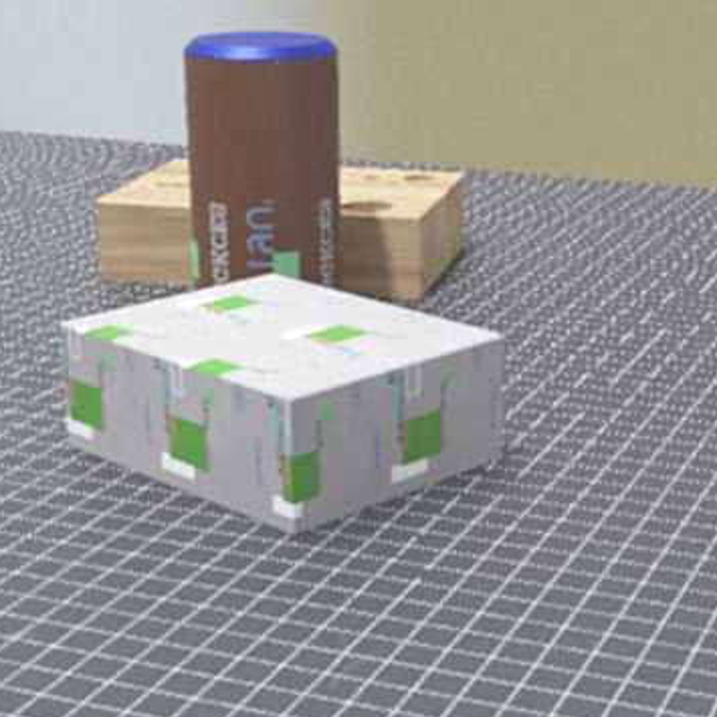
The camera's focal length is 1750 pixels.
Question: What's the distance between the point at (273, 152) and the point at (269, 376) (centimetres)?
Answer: 20.7 cm

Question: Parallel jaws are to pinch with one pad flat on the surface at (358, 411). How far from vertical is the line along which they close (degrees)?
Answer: 90 deg

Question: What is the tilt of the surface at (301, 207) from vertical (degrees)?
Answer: 0 deg

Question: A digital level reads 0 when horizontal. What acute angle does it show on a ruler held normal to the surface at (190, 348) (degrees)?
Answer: 90 deg

